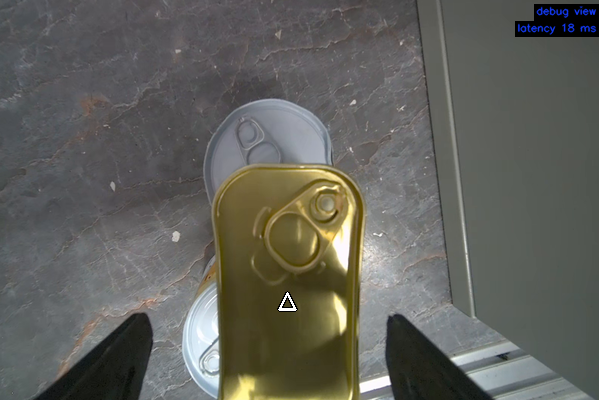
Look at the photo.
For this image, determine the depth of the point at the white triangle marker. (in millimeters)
93
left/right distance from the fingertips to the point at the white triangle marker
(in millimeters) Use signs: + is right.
+9
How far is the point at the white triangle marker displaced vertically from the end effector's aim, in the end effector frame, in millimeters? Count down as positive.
-11
